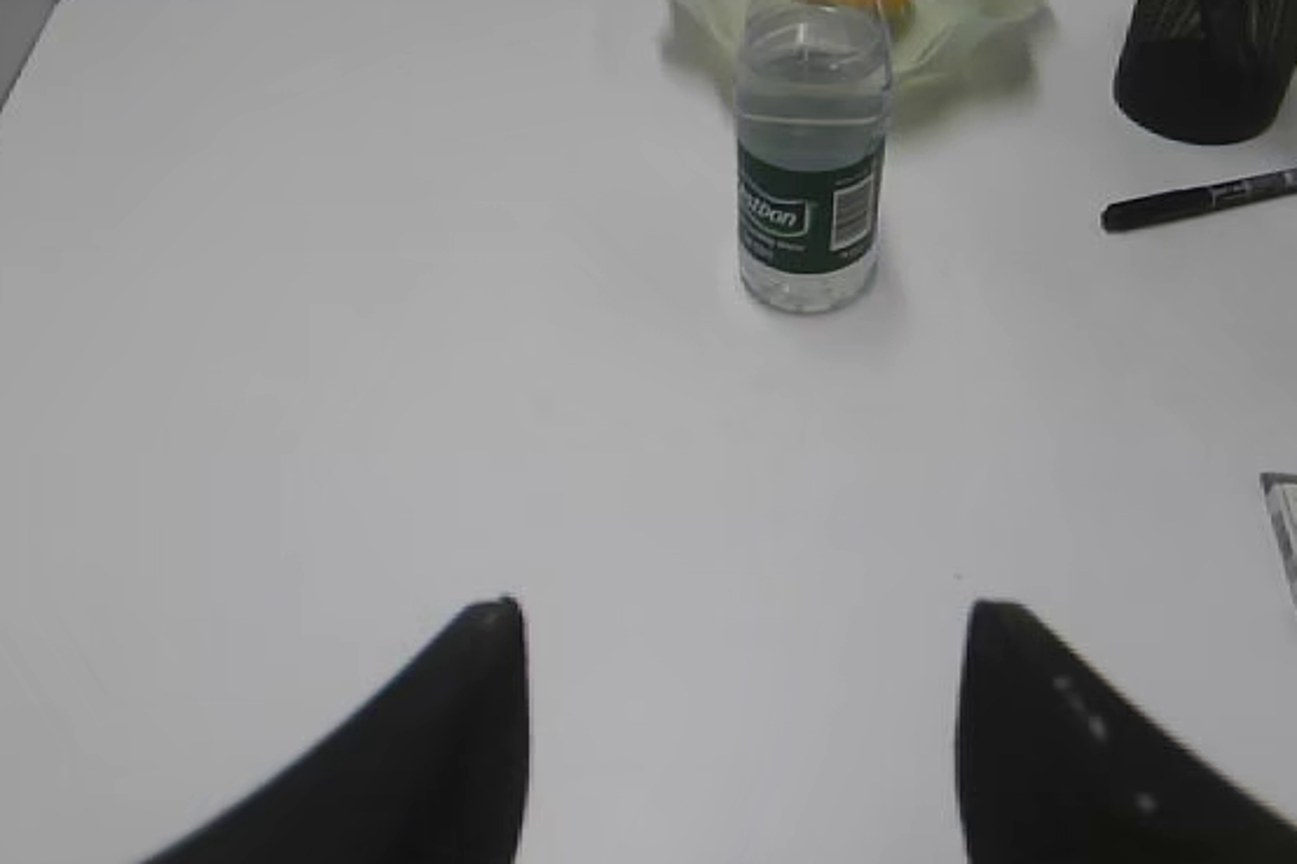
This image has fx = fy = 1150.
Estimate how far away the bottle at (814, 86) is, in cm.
41.1
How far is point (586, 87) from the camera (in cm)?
58.6
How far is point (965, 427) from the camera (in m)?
0.437
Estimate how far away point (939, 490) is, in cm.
41.8
